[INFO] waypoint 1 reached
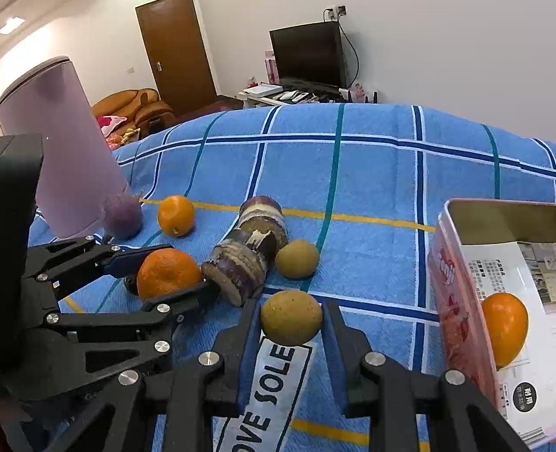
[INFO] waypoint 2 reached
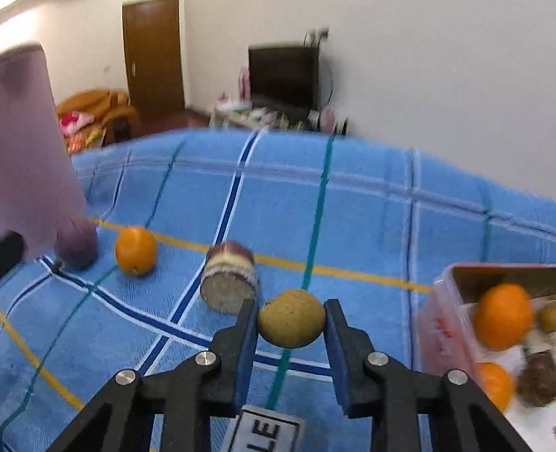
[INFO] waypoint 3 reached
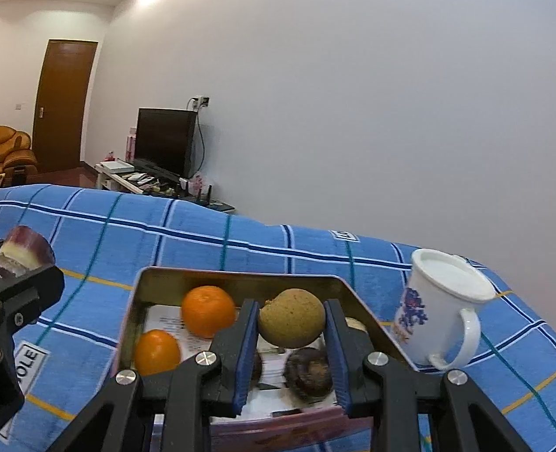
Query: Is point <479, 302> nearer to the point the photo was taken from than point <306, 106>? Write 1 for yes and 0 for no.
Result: 1
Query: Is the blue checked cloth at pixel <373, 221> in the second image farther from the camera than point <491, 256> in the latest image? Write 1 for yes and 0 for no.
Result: 0
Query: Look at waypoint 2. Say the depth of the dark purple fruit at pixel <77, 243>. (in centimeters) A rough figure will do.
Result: around 18 cm
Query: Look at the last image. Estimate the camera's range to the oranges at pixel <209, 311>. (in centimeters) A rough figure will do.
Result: around 21 cm
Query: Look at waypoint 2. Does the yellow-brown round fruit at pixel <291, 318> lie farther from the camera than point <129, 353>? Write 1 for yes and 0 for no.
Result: 0
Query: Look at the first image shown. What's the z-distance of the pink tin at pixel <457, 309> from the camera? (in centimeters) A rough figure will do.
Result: around 11 cm
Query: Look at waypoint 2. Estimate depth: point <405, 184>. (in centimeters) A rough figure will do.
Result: around 22 cm
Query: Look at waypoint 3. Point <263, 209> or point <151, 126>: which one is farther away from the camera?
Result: point <151, 126>
